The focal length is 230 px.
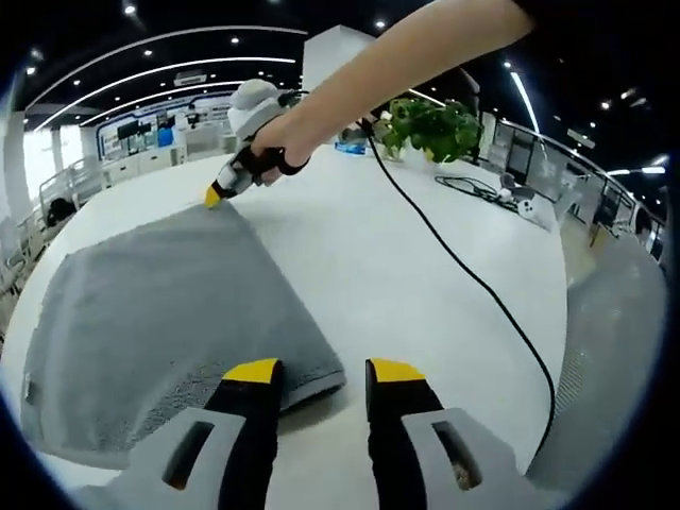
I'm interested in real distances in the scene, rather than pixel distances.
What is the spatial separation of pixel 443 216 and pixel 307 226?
10.09 inches

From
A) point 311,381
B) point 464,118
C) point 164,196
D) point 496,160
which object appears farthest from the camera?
point 496,160

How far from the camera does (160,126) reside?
342.9 cm

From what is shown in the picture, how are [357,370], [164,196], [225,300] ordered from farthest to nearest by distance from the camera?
[164,196], [225,300], [357,370]

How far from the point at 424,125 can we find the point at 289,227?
0.626 m

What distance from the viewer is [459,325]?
170 millimetres

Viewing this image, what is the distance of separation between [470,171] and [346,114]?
46.27 inches

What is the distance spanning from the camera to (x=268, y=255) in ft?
0.755

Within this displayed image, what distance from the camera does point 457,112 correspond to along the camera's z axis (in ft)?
1.882

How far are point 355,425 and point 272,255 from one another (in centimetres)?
18.4

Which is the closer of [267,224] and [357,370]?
[357,370]

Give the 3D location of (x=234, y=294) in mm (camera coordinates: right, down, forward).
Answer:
(-85, 31, 180)

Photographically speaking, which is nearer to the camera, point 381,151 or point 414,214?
point 414,214

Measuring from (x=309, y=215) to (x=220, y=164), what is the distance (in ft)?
1.842

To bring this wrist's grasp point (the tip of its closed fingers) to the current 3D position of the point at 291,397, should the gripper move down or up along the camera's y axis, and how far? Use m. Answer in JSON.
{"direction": "down", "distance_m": 0.024}

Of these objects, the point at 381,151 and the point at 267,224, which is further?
the point at 381,151

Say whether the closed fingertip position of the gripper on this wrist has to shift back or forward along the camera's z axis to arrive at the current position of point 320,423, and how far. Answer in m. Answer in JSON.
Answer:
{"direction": "back", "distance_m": 0.020}

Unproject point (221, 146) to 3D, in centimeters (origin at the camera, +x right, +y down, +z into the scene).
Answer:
(-128.9, -130.6, 214.8)

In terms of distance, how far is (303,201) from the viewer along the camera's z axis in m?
0.373

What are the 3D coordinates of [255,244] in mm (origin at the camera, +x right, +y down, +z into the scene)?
(-87, -16, 245)

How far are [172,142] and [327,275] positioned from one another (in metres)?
3.401

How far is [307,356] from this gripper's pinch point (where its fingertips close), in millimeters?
17

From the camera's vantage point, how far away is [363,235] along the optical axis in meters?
0.287

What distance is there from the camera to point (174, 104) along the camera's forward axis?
3.861m

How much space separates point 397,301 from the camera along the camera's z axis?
0.193m

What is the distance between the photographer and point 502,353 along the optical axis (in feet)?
0.463

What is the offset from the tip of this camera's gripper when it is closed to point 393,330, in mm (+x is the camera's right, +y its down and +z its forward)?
(50, 6, 41)
